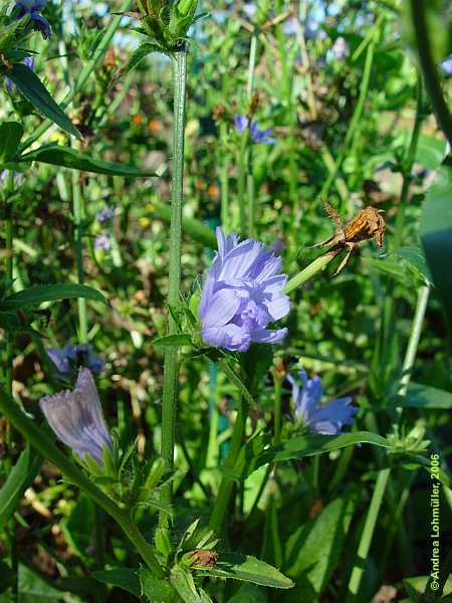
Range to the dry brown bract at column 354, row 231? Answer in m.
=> I'd estimate 0.281m.
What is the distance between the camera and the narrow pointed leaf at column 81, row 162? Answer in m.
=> About 0.307m.
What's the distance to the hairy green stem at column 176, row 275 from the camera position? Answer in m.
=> 0.291m.
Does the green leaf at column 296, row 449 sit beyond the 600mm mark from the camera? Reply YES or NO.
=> NO.
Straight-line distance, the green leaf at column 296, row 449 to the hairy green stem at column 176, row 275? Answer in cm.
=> 6.3cm or so.
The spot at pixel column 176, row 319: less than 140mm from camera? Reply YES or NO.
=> NO.
